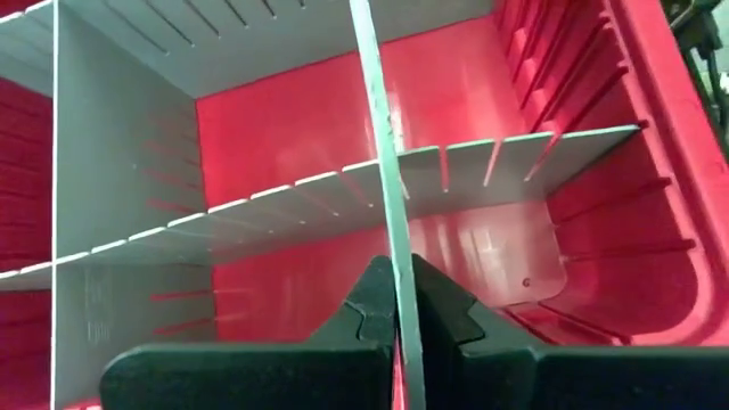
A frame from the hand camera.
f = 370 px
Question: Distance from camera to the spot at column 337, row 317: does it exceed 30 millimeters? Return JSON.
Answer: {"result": true}

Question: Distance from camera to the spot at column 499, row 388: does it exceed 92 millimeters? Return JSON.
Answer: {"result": false}

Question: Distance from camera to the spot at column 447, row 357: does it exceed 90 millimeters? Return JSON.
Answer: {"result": false}

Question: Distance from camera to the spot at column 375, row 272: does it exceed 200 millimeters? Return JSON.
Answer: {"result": false}

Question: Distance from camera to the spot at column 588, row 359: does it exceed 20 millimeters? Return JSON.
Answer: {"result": true}

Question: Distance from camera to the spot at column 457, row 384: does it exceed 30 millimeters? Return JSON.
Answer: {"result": true}

